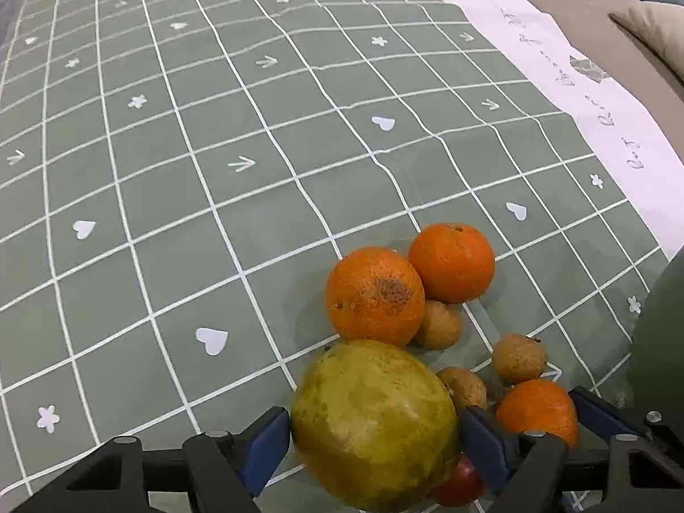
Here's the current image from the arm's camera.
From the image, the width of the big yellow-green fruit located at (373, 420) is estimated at two inches.
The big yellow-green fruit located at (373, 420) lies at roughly five inches from the camera.
